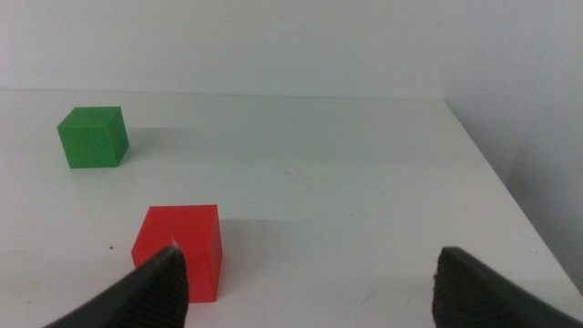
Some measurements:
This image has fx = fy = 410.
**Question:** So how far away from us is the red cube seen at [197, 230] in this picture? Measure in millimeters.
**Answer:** 286 mm

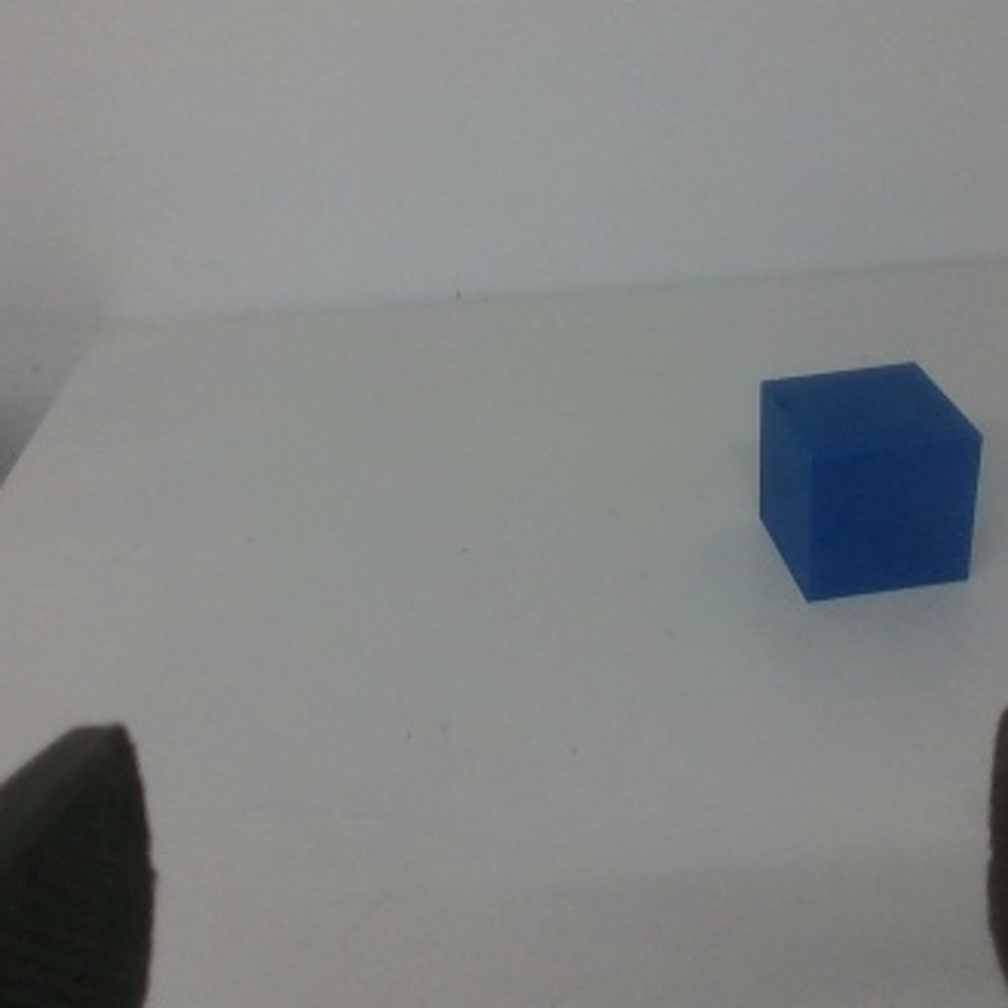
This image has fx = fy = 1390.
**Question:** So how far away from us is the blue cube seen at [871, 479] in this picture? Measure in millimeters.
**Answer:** 396 mm

